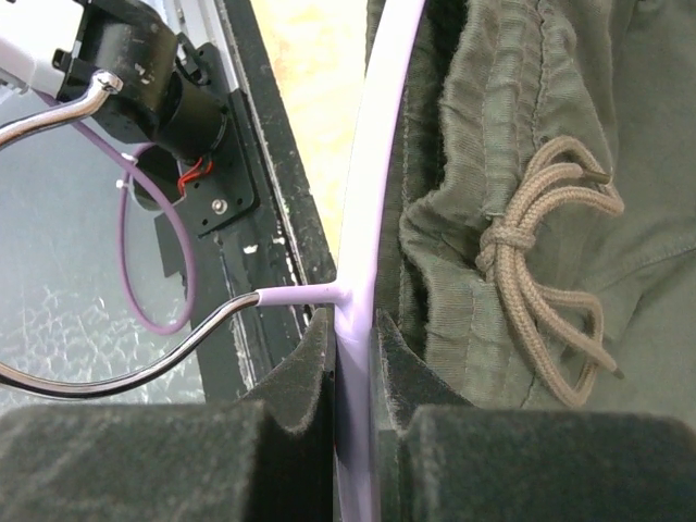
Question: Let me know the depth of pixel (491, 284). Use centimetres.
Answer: Approximately 16.4cm.

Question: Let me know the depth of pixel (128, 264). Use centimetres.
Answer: Approximately 46.8cm.

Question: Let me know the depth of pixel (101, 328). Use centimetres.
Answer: Approximately 46.6cm.

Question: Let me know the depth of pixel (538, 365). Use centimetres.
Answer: Approximately 17.2cm.

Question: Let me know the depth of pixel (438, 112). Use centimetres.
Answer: Approximately 16.4cm.

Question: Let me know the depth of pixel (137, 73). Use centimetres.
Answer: Approximately 33.6cm.

